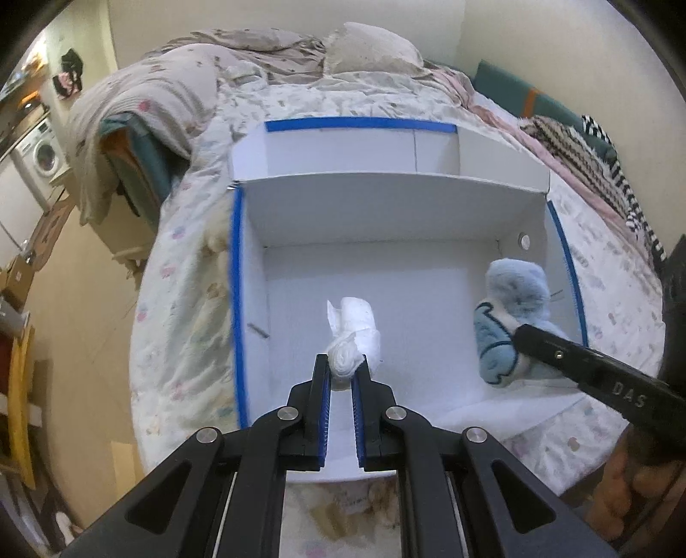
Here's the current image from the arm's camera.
(1) Distance of the spot at pixel (407, 106) from the lens?
Solution: Around 64.5 centimetres
(2) Depth comparison between the bed seen at (180, 256) and the spot at pixel (320, 445): which is farther?
Solution: The bed seen at (180, 256)
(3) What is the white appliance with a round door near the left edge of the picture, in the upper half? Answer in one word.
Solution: Washer
(4) Which of the spot at pixel (448, 329) and the spot at pixel (163, 173) is at the front, depth-wise?
Solution: The spot at pixel (448, 329)
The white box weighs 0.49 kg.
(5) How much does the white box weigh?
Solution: The white box weighs 0.49 kg.
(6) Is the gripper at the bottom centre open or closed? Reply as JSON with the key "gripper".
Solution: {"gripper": "closed"}
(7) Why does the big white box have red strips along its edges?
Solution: The strips are blue, not red.
